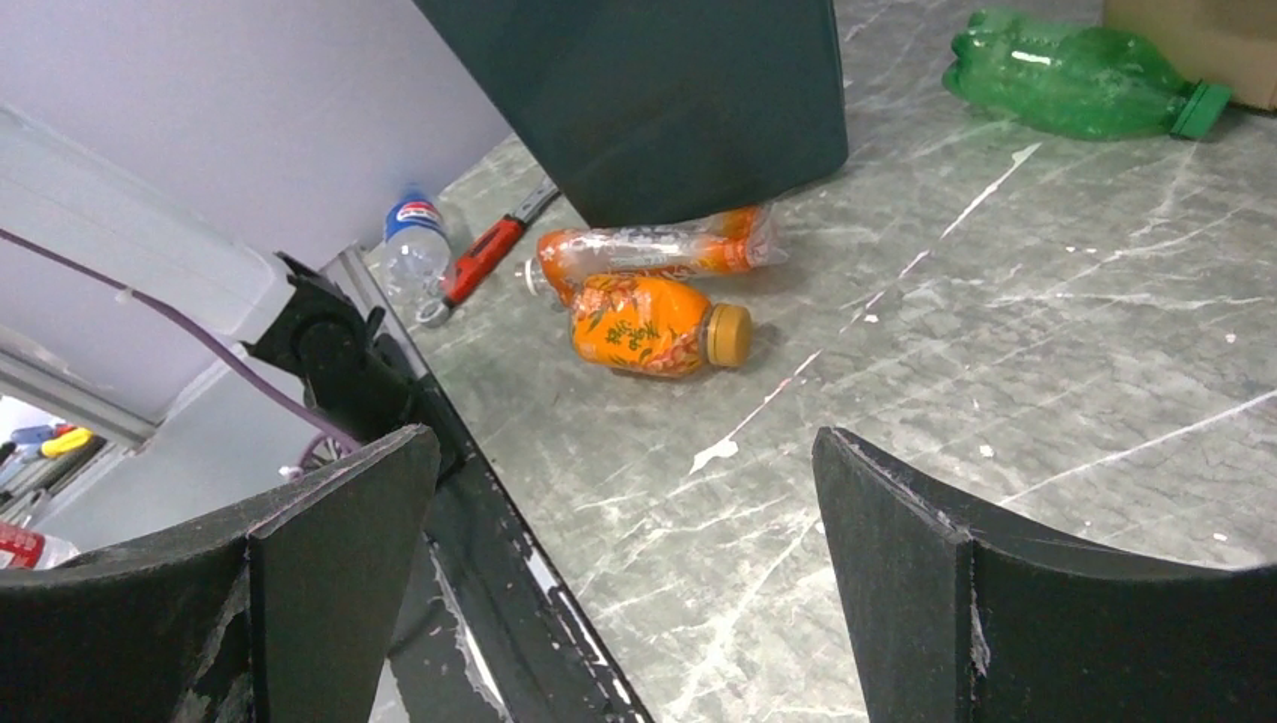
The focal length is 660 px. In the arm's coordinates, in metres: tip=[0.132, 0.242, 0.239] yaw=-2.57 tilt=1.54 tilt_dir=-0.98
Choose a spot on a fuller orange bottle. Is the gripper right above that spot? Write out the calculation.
Fuller orange bottle: pixel (649, 327)
Spot straight below the gripper: (833, 666)
Error right in the picture ≈ -0.076 m
Error up in the picture ≈ 0.201 m
Picture right, in the arm's axes = (cos(yaw), sin(yaw)) = (cos(-2.57), sin(-2.57)) = (-0.841, -0.541)
Picture up, in the arm's axes = (-sin(yaw), cos(yaw)) = (0.541, -0.841)
Move = error right × picture right + error up × picture up = -0.076 × (-0.841, -0.541) + 0.201 × (0.541, -0.841) = (0.173, -0.128) m
Goal = tip + move = (0.132, 0.242) + (0.173, -0.128) = (0.305, 0.114) m
Length of the move = √(0.173² + (-0.128)²) = 0.215 m
Lined up (within 0.02 m)? 0.215 ≥ 0.02, so no
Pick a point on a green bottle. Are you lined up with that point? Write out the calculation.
Green bottle: pixel (1083, 82)
Spot straight below the gripper: (833, 666)
Error right in the picture ≈ 0.218 m
Error up in the picture ≈ 0.311 m
Picture right, in the arm's axes = (cos(yaw), sin(yaw)) = (cos(-2.57), sin(-2.57)) = (-0.841, -0.541)
Picture up, in the arm's axes = (-sin(yaw), cos(yaw)) = (0.541, -0.841)
Move = error right × picture right + error up × picture up = 0.218 × (-0.841, -0.541) + 0.311 × (0.541, -0.841) = (-0.015, -0.379) m
Goal = tip + move = (0.132, 0.242) + (-0.015, -0.379) = (0.117, -0.137) m
Length of the move = √((-0.015)² + (-0.379)²) = 0.379 m
Lined up (within 0.02 m)? 0.379 ≥ 0.02, so no
